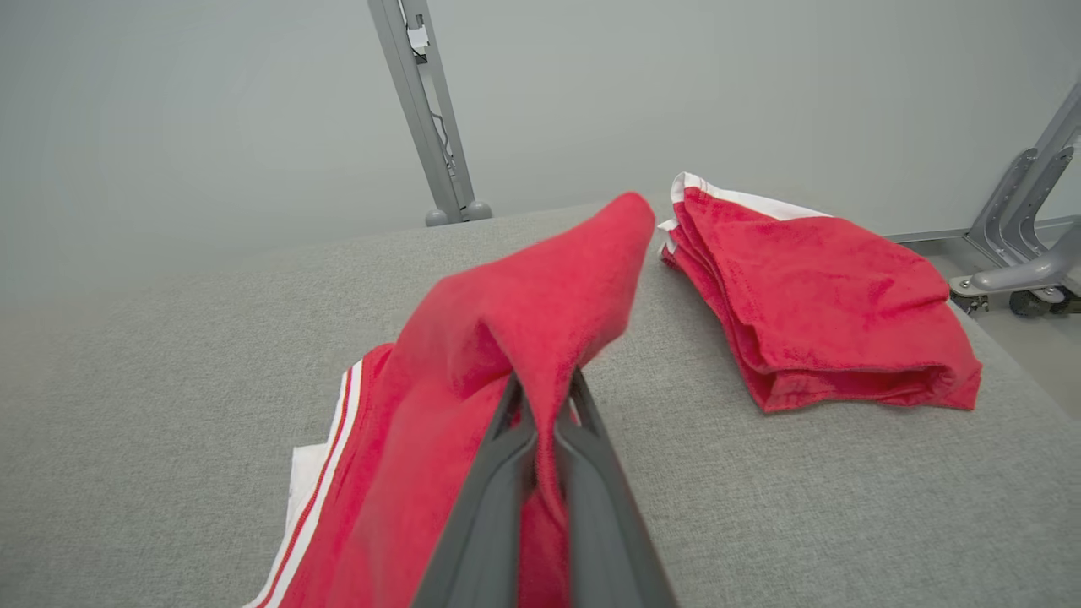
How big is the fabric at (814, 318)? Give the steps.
True size ≈ 16.2 cm
Opposite edges: (692, 282), (980, 367)
Size in the image = √((980 - 692)² + (367 - 282)²) = 300 px
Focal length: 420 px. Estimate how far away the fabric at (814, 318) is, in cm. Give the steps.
Depth = focal length · true size / size in the image = 420 · 16.2 / 300 = 22.7 cm
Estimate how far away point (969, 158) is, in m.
0.679
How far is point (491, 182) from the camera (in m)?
0.677
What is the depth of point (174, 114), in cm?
55.7
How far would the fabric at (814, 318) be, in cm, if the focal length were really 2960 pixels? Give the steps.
Depth = focal length · true size / size in the image = 2960 · 16.2 / 300 = 159.8 cm
